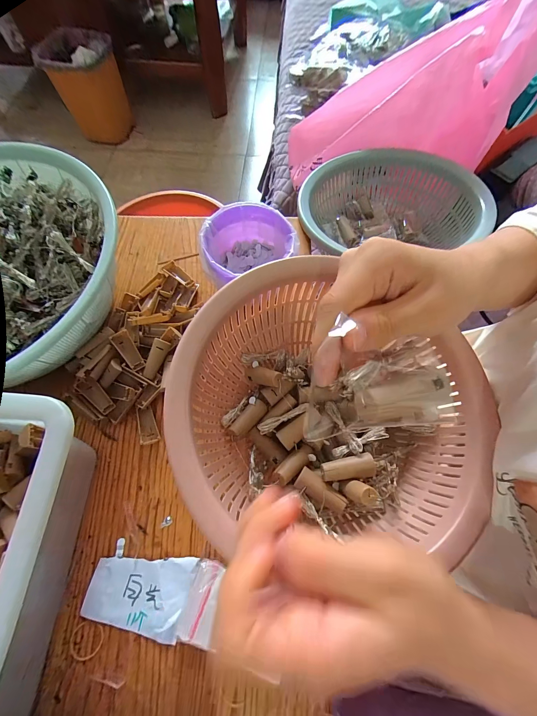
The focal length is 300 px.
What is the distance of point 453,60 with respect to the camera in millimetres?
428

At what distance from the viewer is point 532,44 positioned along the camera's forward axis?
40.4cm

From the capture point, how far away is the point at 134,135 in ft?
4.12

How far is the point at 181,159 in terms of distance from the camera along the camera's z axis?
1.25m

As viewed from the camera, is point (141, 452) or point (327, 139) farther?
point (327, 139)

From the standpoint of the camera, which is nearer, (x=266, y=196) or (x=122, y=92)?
(x=266, y=196)

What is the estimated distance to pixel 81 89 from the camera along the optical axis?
108.7 cm

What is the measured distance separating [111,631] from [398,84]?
31.86 inches

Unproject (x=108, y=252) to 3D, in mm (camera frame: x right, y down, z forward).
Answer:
(-180, -118, 333)

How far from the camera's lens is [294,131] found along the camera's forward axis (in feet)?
1.98

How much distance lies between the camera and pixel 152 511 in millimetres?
324

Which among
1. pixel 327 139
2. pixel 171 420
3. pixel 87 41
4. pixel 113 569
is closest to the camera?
pixel 171 420

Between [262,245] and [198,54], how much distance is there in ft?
4.43

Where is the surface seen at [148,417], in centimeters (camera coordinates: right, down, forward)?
(-14.4, 7.2, 35.6)

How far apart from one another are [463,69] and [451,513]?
59.3 centimetres

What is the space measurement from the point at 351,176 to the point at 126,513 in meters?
0.64

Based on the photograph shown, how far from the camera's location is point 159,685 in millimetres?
270

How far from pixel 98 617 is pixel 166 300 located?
353 mm

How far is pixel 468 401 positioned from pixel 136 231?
49.2cm

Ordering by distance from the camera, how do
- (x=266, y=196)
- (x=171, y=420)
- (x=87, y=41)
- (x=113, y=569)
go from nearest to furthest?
(x=171, y=420) < (x=113, y=569) < (x=266, y=196) < (x=87, y=41)

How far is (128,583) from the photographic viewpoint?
0.30 m

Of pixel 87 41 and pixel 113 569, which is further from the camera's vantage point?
pixel 87 41

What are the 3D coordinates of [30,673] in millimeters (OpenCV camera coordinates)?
(-202, 267, 251)
